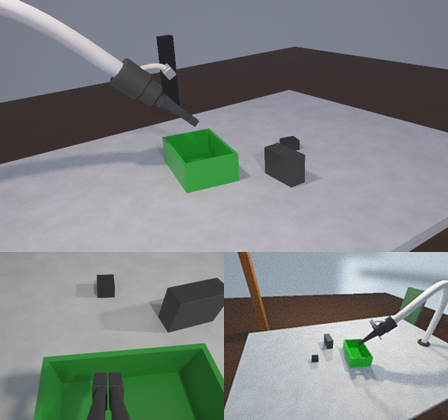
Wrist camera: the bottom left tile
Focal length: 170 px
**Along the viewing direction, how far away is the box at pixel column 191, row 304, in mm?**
Looks like 265 mm.

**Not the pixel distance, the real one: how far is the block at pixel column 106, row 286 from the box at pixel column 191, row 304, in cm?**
I get 17.0 cm.

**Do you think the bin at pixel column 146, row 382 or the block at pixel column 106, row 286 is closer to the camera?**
The bin is nearer the lens.

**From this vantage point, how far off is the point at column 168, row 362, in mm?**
The camera is 233 mm from the point at column 168, row 362.

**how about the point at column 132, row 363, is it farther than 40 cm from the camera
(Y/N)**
N

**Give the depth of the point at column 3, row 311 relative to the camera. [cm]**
I'd say 34.6 cm.

